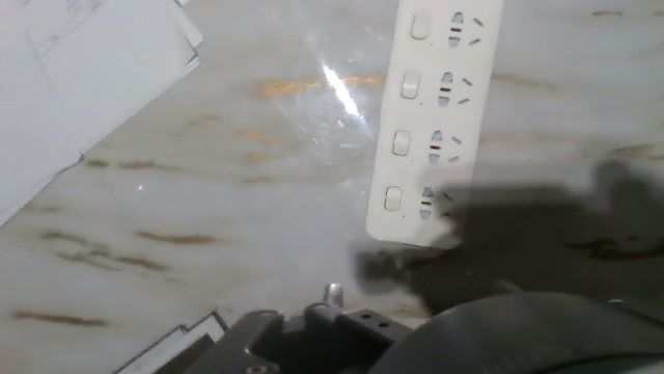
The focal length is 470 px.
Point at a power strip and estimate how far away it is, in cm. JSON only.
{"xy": [446, 30], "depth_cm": 33.7}
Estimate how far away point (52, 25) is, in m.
0.390
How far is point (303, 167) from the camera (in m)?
0.383
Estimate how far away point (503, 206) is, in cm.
37.1
